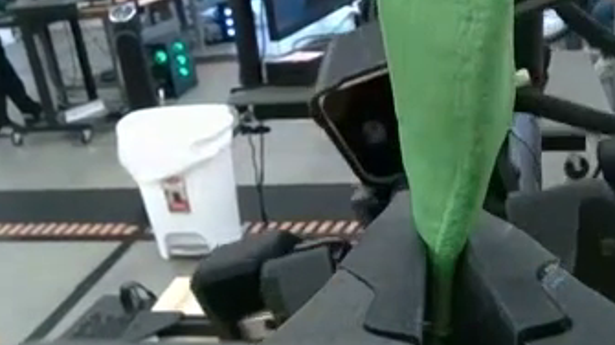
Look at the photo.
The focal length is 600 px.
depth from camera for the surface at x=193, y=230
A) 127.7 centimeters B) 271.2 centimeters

B)

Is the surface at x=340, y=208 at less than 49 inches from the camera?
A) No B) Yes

A)

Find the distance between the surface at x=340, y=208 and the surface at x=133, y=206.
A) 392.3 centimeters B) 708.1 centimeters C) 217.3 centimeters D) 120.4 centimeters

D)

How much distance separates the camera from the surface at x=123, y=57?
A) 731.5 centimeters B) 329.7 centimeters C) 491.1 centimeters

B)

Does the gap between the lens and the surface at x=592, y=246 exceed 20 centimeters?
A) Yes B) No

B)

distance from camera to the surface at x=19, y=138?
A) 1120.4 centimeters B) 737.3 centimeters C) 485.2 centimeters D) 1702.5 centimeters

C)

